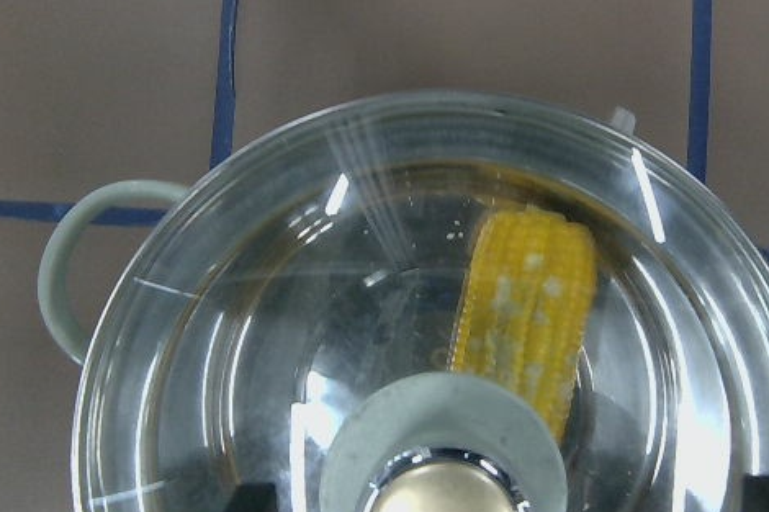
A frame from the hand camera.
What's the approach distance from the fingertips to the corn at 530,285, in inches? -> 5.1 in in the pointing direction.
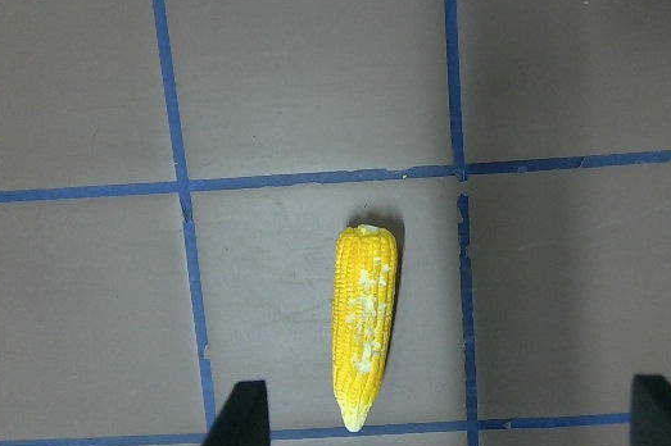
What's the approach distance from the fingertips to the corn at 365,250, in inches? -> 12.5 in in the pointing direction.
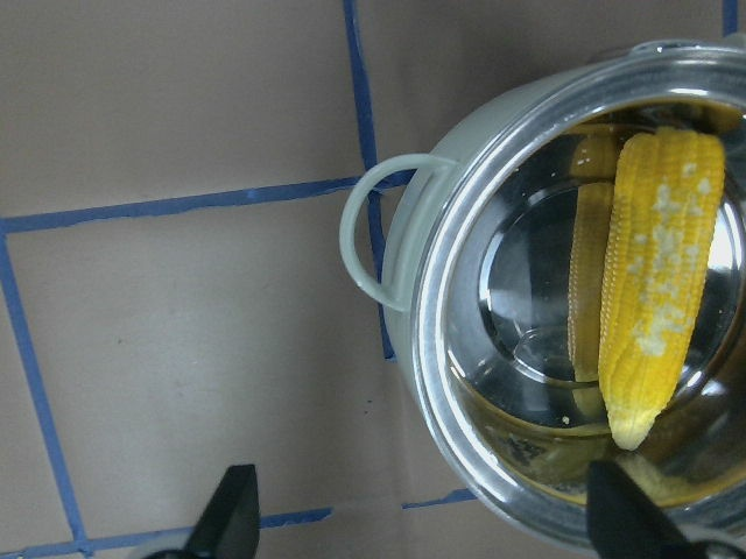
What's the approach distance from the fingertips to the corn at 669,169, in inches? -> 4.8 in in the pointing direction.
